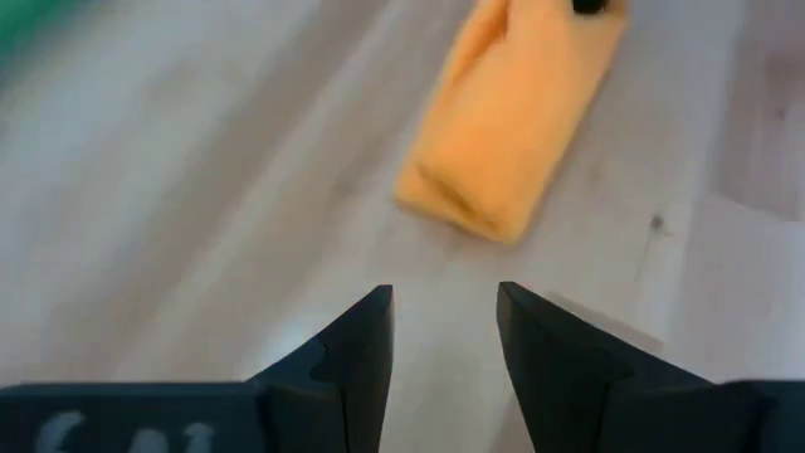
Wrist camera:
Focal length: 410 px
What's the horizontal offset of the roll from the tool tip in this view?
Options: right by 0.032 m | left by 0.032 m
right by 0.032 m
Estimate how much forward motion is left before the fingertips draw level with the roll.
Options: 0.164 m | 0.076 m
0.076 m
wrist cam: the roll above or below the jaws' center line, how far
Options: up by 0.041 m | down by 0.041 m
up by 0.041 m
